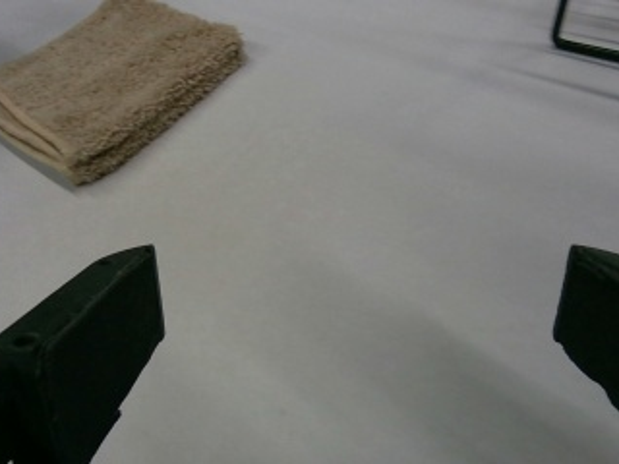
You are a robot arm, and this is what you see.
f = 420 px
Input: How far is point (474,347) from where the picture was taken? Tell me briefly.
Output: 135 millimeters.
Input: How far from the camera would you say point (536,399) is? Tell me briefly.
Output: 123 millimeters or so.
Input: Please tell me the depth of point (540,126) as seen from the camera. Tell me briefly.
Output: About 181 millimeters from the camera.
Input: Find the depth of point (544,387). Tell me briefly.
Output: Roughly 124 millimeters from the viewpoint.
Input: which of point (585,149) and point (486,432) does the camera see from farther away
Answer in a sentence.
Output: The farther one is point (585,149).
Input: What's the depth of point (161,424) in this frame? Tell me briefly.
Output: Somewhere near 141 millimeters.
